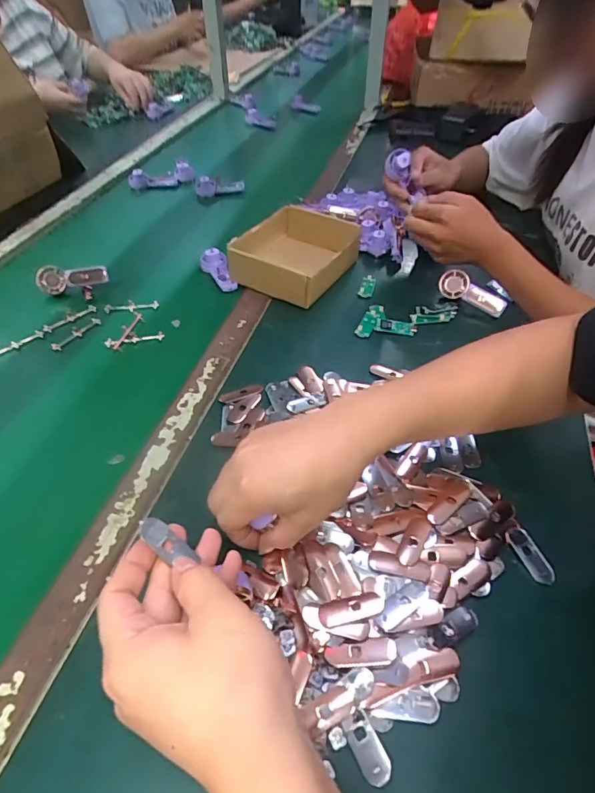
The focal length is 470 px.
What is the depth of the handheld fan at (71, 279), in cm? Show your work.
Edges: (35, 280), (108, 281)
True size ≈ 10.4 cm
Apparent size = √((108 - 35)² + (281 - 280)²) = 73 px
Depth = focal length × true size / apparent size = 470 × 10.4 / 73 = 67.0 cm
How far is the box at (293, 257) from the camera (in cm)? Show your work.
Edges: (236, 237), (343, 274)
True size ≈ 16.8 cm
Apparent size = √((343 - 236)² + (274 - 237)²) = 113 px
Depth = focal length × true size / apparent size = 470 × 16.8 / 113 = 69.9 cm
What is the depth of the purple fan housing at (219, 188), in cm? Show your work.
Edges: (194, 187), (244, 187)
True size ≈ 9.4 cm
Apparent size = 244 - 194 = 50 px
Depth = focal length × true size / apparent size = 470 × 9.4 / 50 = 88.4 cm
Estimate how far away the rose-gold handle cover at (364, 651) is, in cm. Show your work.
Edges: (325, 659), (396, 650)
True size ≈ 5.2 cm
Apparent size = √((396 - 325)² + (659 - 650)²) = 72 px
Depth = focal length × true size / apparent size = 470 × 5.2 / 72 = 33.9 cm
